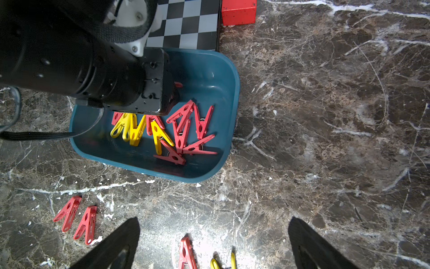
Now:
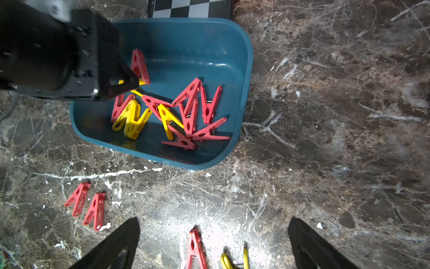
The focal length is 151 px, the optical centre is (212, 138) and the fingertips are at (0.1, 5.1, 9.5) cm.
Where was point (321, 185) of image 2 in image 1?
[296, 191]
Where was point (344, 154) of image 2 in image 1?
[314, 163]
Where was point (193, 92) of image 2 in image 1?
[187, 112]
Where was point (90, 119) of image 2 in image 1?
[87, 135]
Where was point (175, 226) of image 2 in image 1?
[167, 235]
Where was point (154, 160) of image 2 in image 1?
[148, 173]
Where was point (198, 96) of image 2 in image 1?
[191, 116]
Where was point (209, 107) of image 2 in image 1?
[202, 124]
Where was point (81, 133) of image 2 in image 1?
[77, 148]
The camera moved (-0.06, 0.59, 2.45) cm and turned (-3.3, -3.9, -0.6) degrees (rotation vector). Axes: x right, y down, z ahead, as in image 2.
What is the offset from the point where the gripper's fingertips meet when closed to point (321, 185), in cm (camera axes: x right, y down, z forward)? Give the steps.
Same point in image 1: (296, 191)
Lens distortion: small
Without the rotation = (296, 191) rotated by (3.3, 3.9, 0.6) degrees = (308, 184)
Shift in x = 308 - 321 = -13 px
Pixels from centre = 308 - 212 = 96 px
Depth = (focal length × move right - pixels from centre × move ahead) / shift = (151 × (-0.06) - 96 × 2.45) / (-13) = (-9.06 - 235.2) / (-13) = -244.26 / (-13) = 18.8 cm
Right of the camera ≈ 13.6 cm
Down from the camera ≈ 5.4 cm
Offset = (right, down, depth) - fingertips = (13.6, 5.4, 18.8) - (0.1, 5.1, 9.5) = (13.5, 0.3, 9.3) cm
Between the fingers? no
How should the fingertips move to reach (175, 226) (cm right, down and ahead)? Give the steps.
Same point in image 1: (167, 235)
Lens distortion: small
Without the rotation = (167, 235) rotated by (3.3, 3.9, 0.6) degrees = (178, 221)
Shift in y = 221 - 226 = -5 px, too small to triangulate
Depth ≈ 22.6 cm
Right of the camera ≈ -5.5 cm
Down from the camera ≈ 12.3 cm
Offset = (right, down, depth) - fingertips = (-5.5, 12.3, 22.6) - (0.1, 5.1, 9.5) = (-5.6, 7.2, 13.1) cm
Between the fingers? no
